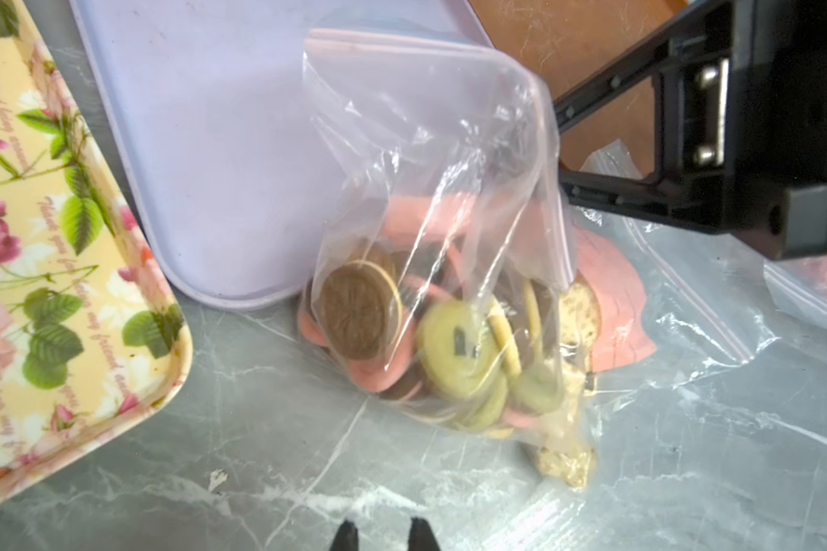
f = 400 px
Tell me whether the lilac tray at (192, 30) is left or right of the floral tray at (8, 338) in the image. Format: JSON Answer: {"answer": "right"}
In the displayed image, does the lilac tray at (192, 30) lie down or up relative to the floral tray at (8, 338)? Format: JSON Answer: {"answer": "up"}
